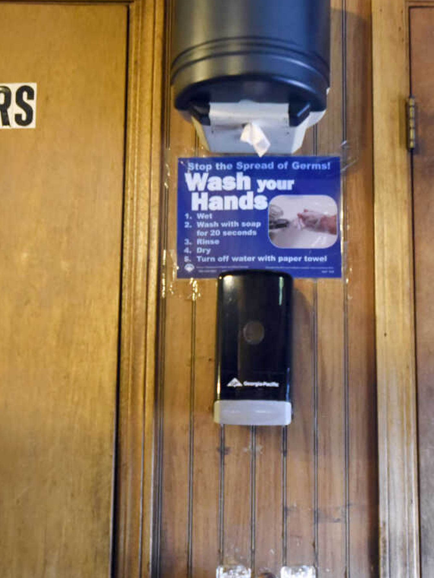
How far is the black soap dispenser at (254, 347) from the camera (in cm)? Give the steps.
Opposite edges: (254, 270), (253, 426)
Real size ≈ 30.7 cm
Apparent size = sqrt((254 - 253)^2 + (426 - 270)^2) = 156 px
Focal length ≈ 970 px
Depth = focal length * real size / apparent size = 970 * 30.7 / 156 = 190.9 cm
